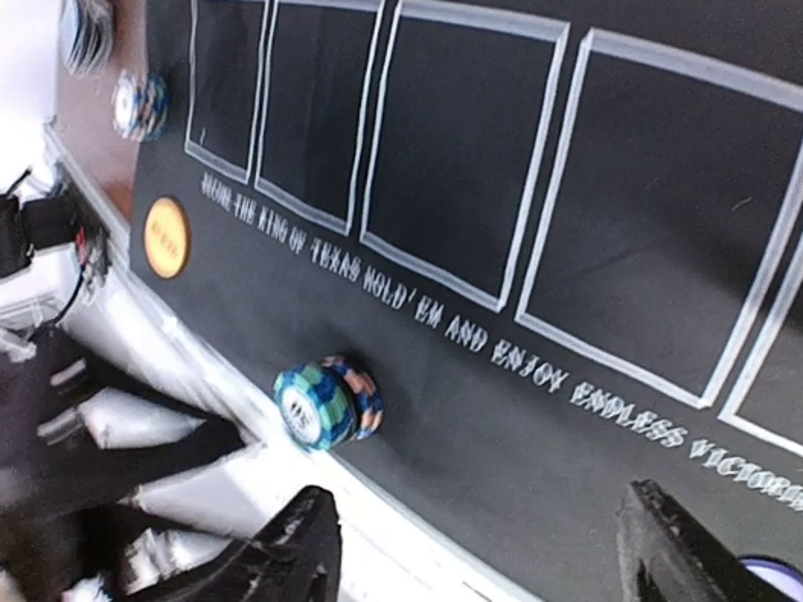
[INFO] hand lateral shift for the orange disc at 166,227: left 8 in
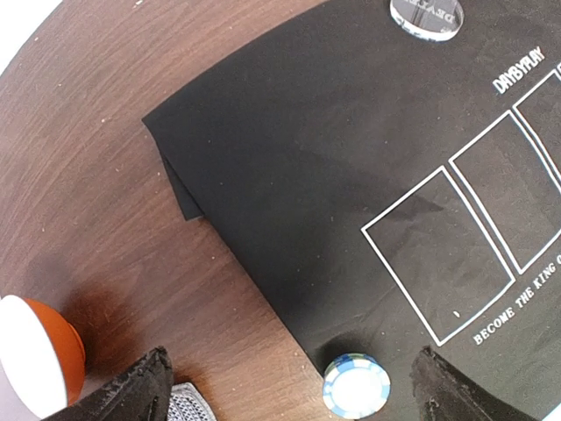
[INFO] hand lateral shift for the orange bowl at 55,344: left 7 in
